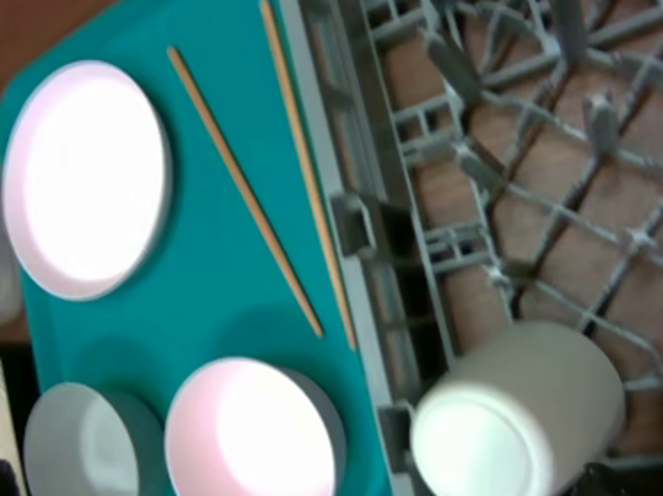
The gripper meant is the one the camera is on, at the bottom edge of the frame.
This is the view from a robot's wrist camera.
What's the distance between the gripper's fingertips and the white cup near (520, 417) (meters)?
0.137
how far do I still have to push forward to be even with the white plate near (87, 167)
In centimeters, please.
39.2
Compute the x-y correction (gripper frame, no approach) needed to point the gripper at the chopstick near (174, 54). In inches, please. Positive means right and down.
-3.6, -1.9
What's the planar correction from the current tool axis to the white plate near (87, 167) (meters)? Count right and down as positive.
-0.170, 0.038
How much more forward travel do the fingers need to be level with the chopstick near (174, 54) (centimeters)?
38.6
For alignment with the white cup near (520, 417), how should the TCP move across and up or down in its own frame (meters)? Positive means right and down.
0.081, 0.057
